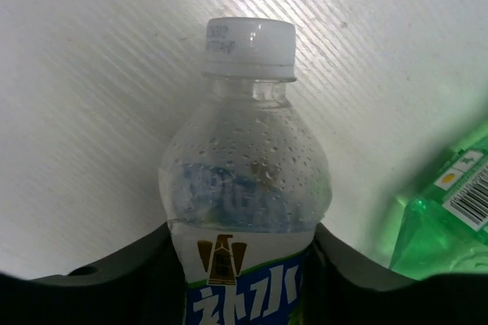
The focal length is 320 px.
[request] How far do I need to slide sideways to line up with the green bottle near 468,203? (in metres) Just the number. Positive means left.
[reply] -0.093
